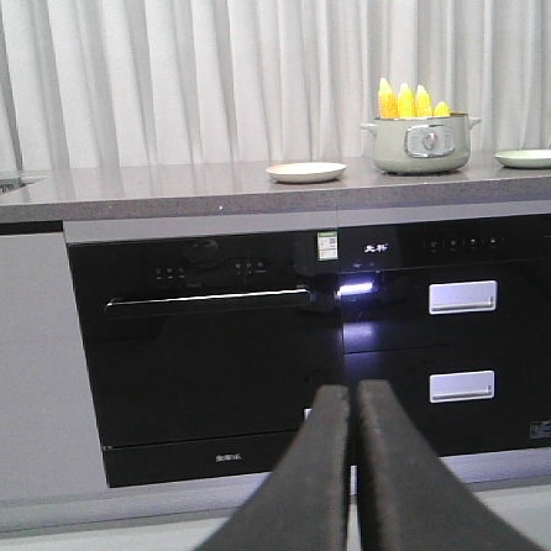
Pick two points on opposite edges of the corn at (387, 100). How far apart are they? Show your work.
Real span ≈ 9.0 cm
Opposite edges: (387, 80), (387, 117)
Apparent span = 117 - 80 = 37 px
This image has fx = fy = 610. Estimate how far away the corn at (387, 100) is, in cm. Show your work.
Distance = focal length · real span / apparent span = 610 · 9.0 / 37 = 148.4 cm
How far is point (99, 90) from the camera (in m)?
1.854
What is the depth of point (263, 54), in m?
1.861
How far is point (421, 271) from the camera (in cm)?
142.7
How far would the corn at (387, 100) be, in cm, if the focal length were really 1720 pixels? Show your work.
Distance = focal length · real span / apparent span = 1720 · 9.0 / 37 = 418.4 cm
